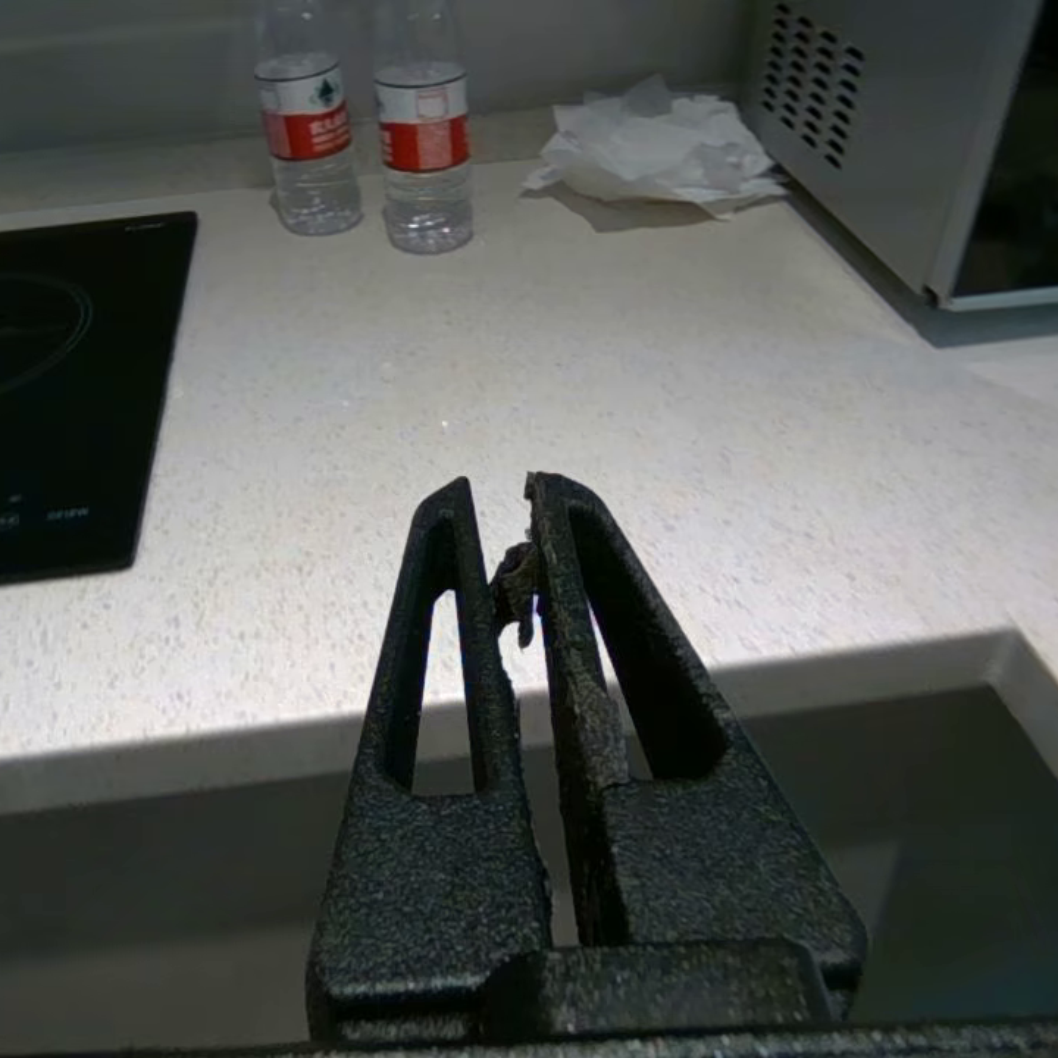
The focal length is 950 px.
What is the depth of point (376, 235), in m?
0.729
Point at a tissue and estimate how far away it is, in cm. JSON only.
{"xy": [648, 144], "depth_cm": 74.6}
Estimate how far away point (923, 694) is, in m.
0.426
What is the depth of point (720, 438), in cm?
51.1
